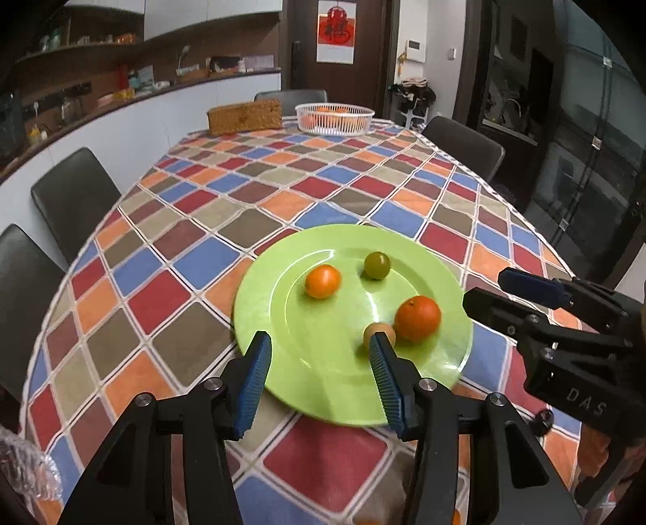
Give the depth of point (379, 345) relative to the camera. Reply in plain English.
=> Close to 10.8 centimeters.
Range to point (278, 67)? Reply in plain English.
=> 139.8 centimeters, roughly.
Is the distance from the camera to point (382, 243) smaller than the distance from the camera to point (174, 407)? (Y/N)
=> N
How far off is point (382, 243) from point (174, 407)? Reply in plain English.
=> They're about 25.5 centimeters apart.
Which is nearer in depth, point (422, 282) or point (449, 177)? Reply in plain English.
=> Closer: point (422, 282)
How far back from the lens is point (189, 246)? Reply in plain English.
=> Roughly 29.0 centimeters.
